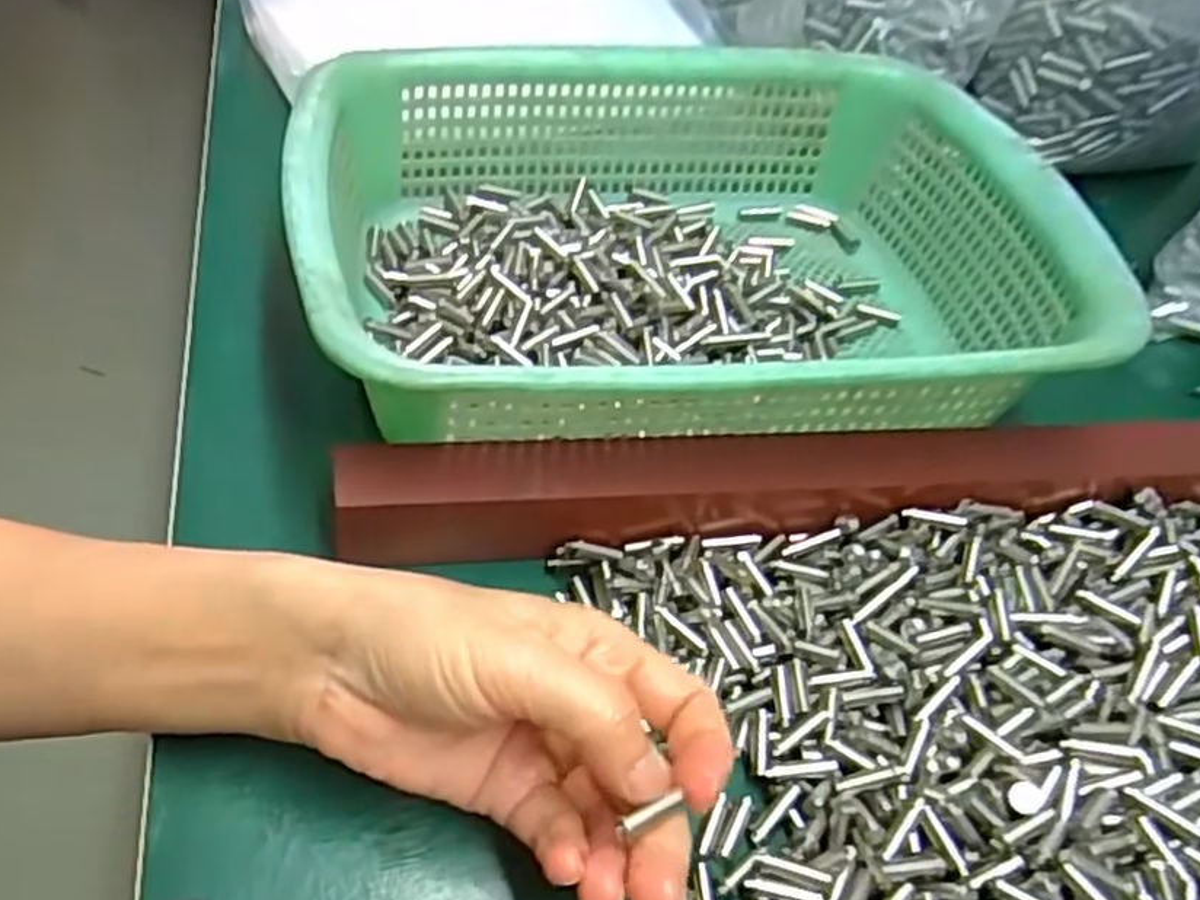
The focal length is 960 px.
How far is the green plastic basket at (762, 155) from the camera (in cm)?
39.1
